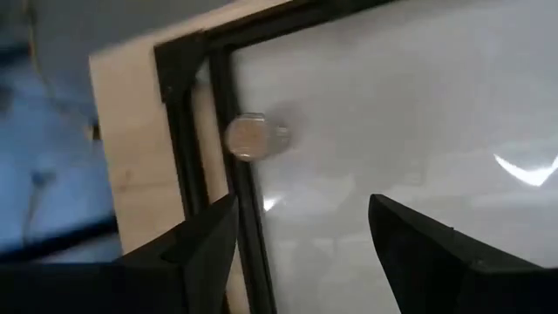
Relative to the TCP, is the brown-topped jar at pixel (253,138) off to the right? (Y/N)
N.
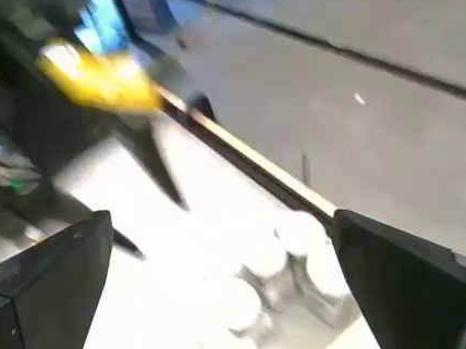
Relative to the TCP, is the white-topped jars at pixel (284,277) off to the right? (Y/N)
Y.
